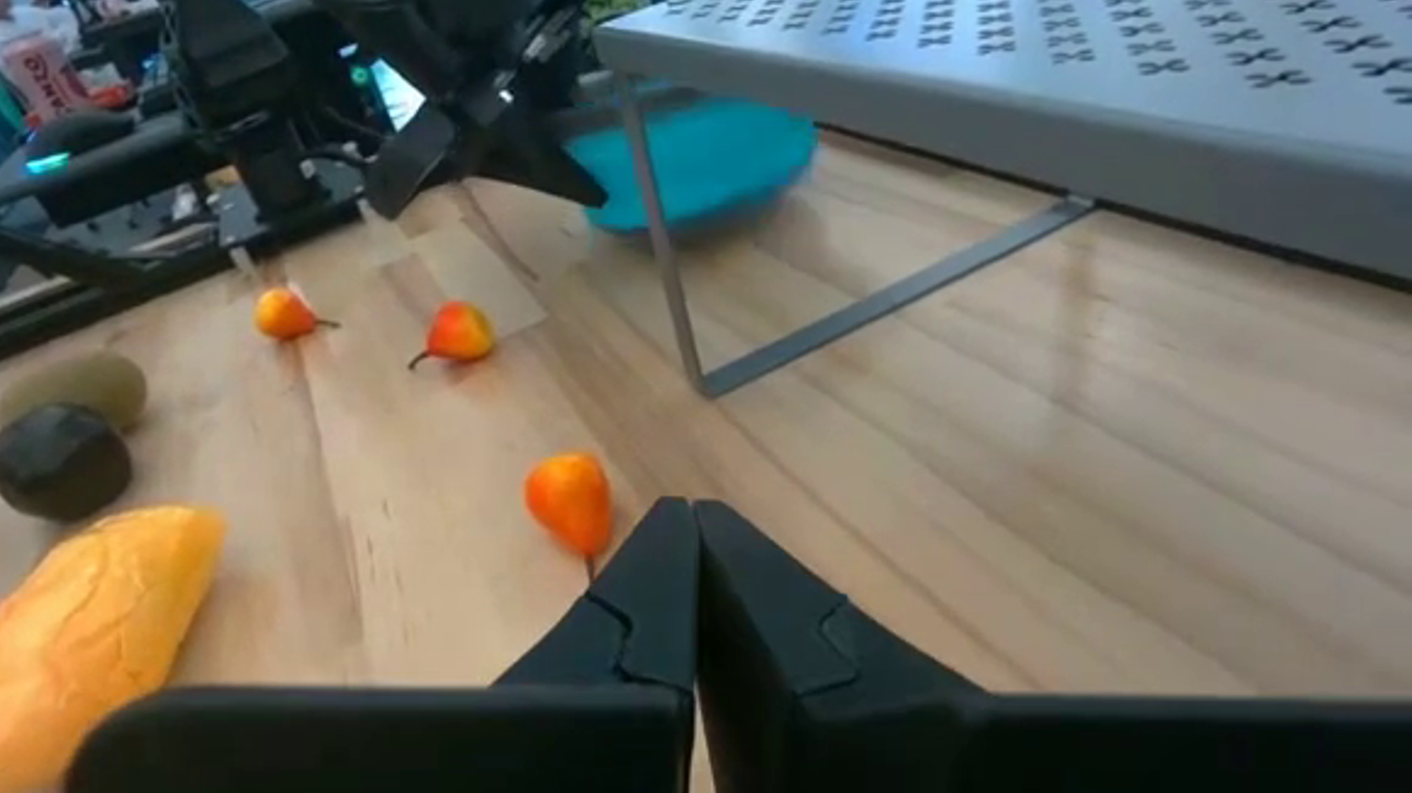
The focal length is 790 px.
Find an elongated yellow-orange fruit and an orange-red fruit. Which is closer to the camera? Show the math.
Elongated yellow-orange fruit: at (83, 633), depth ~ 24.8 cm
Orange-red fruit: at (566, 485), depth ~ 27.7 cm
Comparison: 24.8 < 27.7
Closer: elongated yellow-orange fruit
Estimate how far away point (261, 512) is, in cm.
35.6
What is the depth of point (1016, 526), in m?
0.248
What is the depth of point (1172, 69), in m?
0.119
